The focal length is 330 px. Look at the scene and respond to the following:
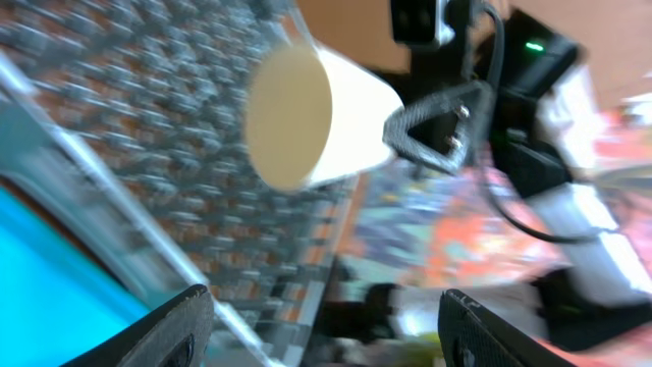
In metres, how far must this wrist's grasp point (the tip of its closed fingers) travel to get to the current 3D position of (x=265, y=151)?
0.111

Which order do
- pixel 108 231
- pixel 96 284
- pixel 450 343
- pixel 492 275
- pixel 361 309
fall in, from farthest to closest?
pixel 492 275
pixel 361 309
pixel 96 284
pixel 108 231
pixel 450 343

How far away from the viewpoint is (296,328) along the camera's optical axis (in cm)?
41.4

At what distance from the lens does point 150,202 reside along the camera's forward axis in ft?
1.186

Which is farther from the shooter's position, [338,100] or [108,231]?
[108,231]

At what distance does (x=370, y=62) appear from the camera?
2.789 feet

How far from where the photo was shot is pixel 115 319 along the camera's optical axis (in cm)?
31.1

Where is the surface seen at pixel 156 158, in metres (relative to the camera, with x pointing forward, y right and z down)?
(0.379, -0.197, -0.030)

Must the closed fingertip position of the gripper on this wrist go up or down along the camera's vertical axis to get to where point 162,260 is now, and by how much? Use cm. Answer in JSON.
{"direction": "down", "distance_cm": 3.3}

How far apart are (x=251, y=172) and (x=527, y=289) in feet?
1.405

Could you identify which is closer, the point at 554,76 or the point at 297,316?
the point at 554,76

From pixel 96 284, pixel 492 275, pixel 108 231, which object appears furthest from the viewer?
pixel 492 275

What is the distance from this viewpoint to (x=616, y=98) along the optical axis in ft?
2.572

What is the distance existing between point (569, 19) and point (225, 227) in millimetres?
847

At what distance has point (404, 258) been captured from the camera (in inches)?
48.89

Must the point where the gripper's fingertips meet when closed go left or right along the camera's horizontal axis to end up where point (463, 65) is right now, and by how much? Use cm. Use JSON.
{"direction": "right", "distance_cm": 10.1}

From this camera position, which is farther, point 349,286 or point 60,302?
point 349,286

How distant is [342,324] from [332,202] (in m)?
0.213

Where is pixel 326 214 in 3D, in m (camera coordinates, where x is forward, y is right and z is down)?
(0.593, -0.002, 0.053)

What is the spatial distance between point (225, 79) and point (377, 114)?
389mm

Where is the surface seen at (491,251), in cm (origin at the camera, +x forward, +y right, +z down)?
(112.0, 55.8, 22.6)

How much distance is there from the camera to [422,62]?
258mm

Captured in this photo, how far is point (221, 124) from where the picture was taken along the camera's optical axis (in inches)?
19.06

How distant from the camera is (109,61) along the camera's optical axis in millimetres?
354

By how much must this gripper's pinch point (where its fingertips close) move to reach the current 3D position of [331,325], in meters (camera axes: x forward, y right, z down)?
(0.460, 0.008, 0.203)

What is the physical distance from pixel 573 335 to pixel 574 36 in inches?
26.46

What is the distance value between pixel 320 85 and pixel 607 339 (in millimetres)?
466
